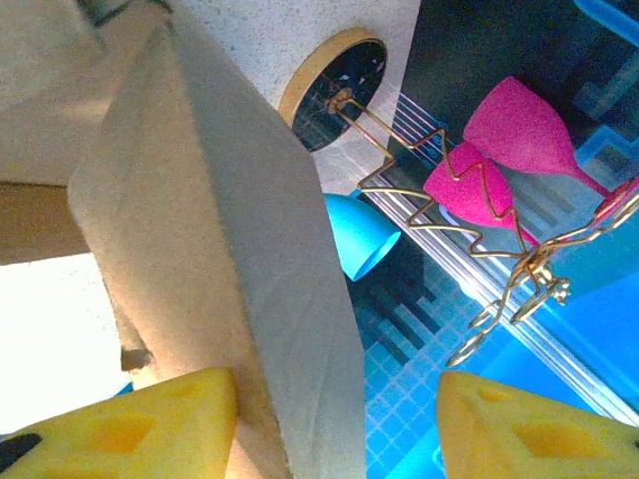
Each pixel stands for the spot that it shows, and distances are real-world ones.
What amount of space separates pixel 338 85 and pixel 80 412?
448mm

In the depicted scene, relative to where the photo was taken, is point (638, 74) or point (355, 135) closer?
point (638, 74)

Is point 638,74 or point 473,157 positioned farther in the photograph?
point 473,157

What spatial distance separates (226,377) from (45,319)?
0.436 metres

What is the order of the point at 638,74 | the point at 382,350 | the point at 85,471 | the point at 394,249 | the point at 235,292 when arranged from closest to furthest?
the point at 85,471, the point at 235,292, the point at 638,74, the point at 382,350, the point at 394,249

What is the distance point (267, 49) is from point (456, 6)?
0.770 ft

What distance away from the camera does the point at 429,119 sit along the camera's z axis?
649mm

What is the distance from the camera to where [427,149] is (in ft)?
2.336

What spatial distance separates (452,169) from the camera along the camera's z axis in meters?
0.470

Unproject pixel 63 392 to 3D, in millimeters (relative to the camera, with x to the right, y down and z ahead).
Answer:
(-340, 203, 586)

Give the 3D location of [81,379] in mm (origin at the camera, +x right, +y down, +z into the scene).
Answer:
(-324, 191, 600)

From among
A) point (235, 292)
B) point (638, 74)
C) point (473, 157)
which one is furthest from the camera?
point (473, 157)

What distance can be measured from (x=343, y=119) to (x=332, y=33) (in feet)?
0.405

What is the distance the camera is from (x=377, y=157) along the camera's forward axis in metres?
0.807

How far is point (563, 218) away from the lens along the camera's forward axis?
57.5 centimetres

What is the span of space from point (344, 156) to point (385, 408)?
1.482 ft

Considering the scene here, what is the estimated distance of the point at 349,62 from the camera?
451mm

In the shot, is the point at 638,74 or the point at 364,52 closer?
the point at 638,74

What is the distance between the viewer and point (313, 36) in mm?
410

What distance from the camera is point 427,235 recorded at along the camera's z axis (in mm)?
869

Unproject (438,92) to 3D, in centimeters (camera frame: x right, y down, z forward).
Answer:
(16.4, -20.2, 59.3)

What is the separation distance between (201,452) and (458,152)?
498 mm

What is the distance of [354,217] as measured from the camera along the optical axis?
1.689 ft
